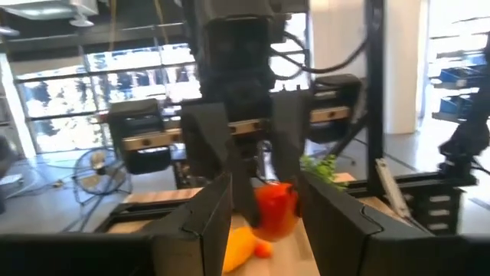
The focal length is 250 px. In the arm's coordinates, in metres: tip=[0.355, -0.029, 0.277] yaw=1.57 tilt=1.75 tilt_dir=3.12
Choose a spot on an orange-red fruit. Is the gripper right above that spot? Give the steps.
Orange-red fruit: pixel (276, 196)
Going straight down, the gripper lands at: (272, 210)
Offset right in the picture ~ 0.003 m
Offset up in the picture ~ 0.004 m
Picture right, in the arm's axes = (cos(yaw), sin(yaw)) = (cos(1.57), sin(1.57)) = (0.001, 1.000)
Picture up, in the arm's axes = (-sin(yaw), cos(yaw)) = (-1.000, 0.001)
Move = offset right * picture right + offset up * picture up = 0.003 * (0.001, 1.000) + 0.004 * (-1.000, 0.001) = (-0.004, 0.003) m
New position = tip + move = (0.355, -0.029) + (-0.004, 0.003) = (0.351, -0.026) m
Distance to move = sqrt((-0.004)**2 + 0.003**2) = 0.005 m
Lined up (within 0.02 m)? 0.005 < 0.02, so yes
